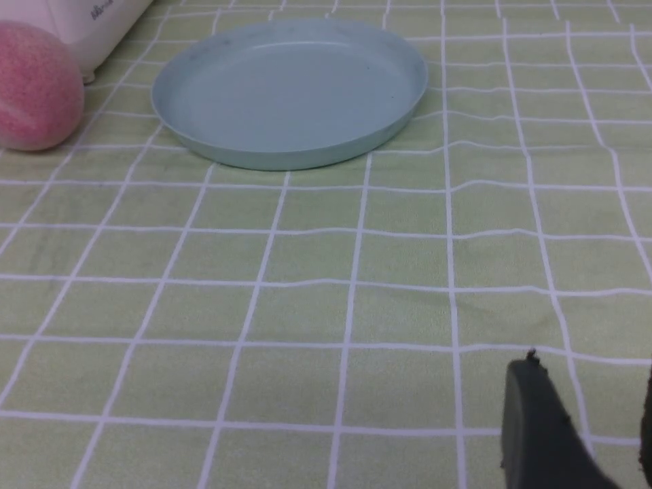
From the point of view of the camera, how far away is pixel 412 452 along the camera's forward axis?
229 millimetres

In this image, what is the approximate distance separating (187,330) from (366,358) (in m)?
0.085

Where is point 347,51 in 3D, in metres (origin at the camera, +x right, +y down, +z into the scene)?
(0.017, -0.148, 0.478)

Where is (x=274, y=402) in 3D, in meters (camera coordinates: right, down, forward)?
(-0.021, 0.065, 0.252)

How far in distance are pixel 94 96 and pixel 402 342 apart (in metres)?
0.317

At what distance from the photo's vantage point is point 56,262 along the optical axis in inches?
12.94

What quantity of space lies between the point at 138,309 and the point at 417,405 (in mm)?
141

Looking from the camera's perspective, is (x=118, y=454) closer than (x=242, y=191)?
Yes

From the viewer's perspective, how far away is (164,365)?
272 millimetres

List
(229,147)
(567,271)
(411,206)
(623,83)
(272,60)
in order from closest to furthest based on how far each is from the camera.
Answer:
(567,271) → (411,206) → (229,147) → (623,83) → (272,60)

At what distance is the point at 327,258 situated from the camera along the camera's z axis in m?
0.314

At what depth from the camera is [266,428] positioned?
0.243m

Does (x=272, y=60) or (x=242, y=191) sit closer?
(x=242, y=191)

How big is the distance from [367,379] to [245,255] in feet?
0.334

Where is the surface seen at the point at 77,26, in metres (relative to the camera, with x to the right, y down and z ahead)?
(-0.168, -0.147, 0.431)

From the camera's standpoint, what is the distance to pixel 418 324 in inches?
10.83

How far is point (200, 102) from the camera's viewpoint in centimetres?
43.7

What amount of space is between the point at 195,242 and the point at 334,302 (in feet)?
0.291

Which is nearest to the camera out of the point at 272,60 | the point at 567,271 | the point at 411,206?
the point at 567,271

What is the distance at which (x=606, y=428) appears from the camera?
22.7 cm

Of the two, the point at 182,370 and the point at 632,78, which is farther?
the point at 632,78

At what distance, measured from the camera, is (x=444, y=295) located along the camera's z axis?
28.8cm

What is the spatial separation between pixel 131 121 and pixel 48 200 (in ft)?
0.289
